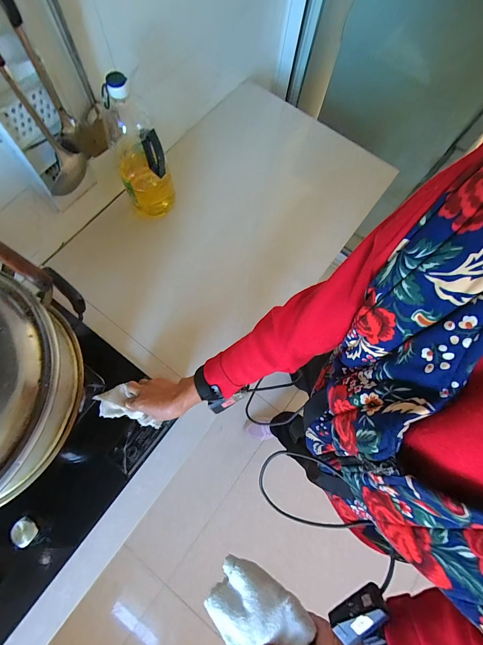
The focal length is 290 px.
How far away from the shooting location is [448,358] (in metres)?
0.191

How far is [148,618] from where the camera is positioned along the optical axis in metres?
1.073

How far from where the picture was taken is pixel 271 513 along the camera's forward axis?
3.983ft

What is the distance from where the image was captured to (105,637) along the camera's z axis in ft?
3.412

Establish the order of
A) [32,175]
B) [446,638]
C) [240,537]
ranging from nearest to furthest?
[446,638] < [32,175] < [240,537]

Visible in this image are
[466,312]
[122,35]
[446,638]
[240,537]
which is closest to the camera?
[466,312]

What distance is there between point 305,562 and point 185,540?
48.7 centimetres

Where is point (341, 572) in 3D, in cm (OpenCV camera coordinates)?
(38.6, 96.6, 113.5)

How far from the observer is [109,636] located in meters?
1.044

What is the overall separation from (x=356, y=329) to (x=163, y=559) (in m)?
1.342

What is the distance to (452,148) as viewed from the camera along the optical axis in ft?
3.314

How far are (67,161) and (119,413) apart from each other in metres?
0.465

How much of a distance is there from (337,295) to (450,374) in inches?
5.22

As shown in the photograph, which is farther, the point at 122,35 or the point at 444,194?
the point at 122,35

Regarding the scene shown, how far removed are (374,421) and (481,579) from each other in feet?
0.340

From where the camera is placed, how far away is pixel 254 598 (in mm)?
418

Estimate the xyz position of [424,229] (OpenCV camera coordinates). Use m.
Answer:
(0.118, -0.061, 0.188)

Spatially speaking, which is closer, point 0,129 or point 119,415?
point 0,129

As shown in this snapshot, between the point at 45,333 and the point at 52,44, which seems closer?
the point at 45,333

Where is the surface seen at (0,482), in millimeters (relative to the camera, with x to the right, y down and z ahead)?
(-257, 170, 298)

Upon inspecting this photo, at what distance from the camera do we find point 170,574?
112.4cm

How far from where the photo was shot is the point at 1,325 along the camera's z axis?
33.9 cm

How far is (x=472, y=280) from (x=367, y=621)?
0.412 meters
